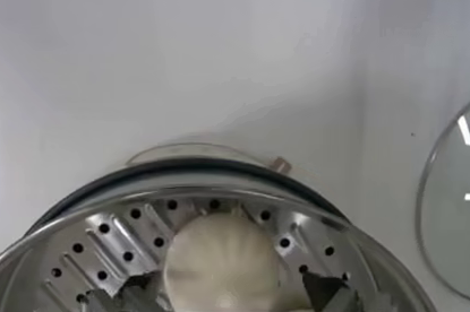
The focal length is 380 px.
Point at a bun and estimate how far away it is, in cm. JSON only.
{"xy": [222, 265], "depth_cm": 21.9}
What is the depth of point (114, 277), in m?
0.26
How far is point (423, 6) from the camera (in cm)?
37.5
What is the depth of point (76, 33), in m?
0.35
